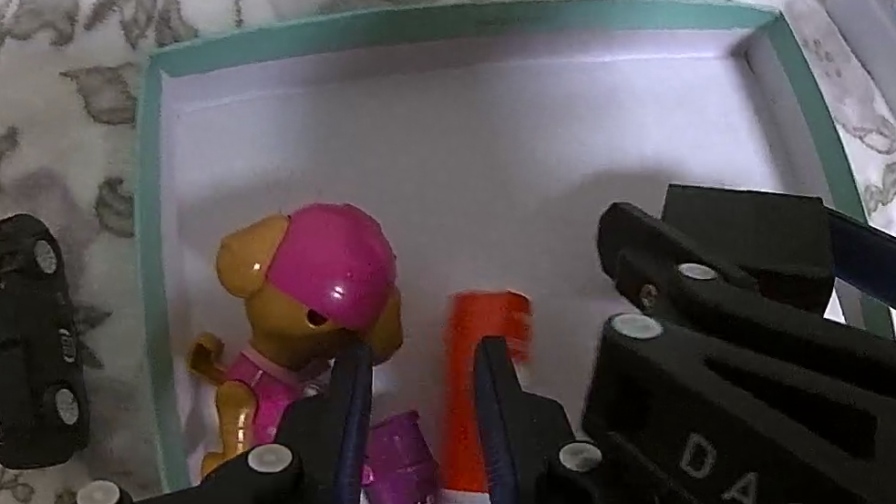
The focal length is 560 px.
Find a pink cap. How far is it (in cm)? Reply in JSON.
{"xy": [334, 264], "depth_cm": 12.3}
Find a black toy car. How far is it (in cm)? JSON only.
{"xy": [31, 416], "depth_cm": 11.6}
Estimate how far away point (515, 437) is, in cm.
8.3
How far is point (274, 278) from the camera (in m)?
0.12
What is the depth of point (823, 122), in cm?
16.7
